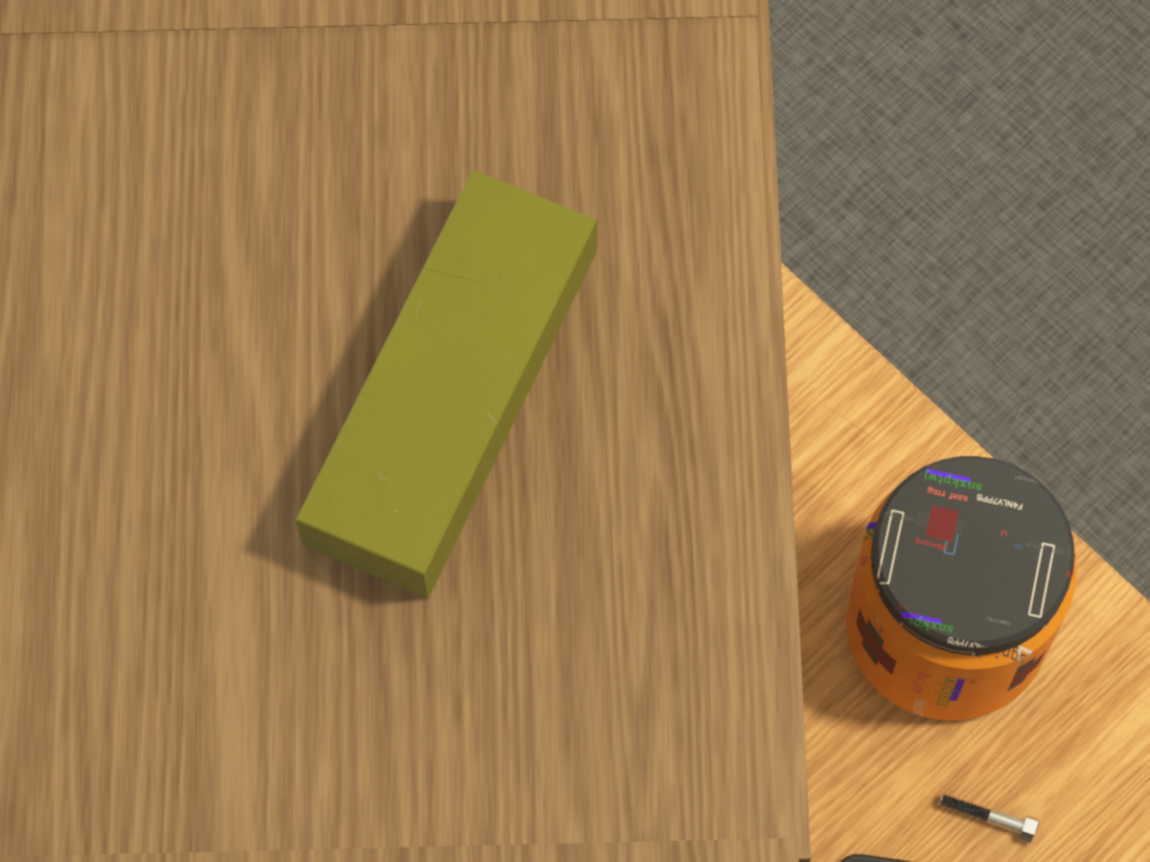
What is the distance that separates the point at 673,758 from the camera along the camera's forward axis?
873mm

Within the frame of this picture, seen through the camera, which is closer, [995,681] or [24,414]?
[24,414]

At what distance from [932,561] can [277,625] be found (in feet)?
1.191

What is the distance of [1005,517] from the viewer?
1.181 m

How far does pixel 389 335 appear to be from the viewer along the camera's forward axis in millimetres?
893

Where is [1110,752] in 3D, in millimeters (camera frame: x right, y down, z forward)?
(216, 130, 1252)

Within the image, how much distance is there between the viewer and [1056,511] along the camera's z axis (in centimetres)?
118.2

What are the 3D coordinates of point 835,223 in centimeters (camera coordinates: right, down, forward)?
(17.5, -13.9, 208.2)

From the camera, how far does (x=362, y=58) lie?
950 millimetres

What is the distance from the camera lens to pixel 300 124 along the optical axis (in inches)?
37.11

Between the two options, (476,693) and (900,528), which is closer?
(476,693)

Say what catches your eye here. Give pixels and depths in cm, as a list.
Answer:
- block (448, 384): 88.7 cm

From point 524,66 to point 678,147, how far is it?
0.054 meters

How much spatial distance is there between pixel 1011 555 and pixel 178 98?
1.300 ft

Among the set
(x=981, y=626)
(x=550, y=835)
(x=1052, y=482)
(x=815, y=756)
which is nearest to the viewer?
(x=550, y=835)

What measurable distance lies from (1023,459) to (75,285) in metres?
1.185

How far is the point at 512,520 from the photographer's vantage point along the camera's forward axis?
0.898 meters

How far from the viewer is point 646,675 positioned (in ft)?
2.891
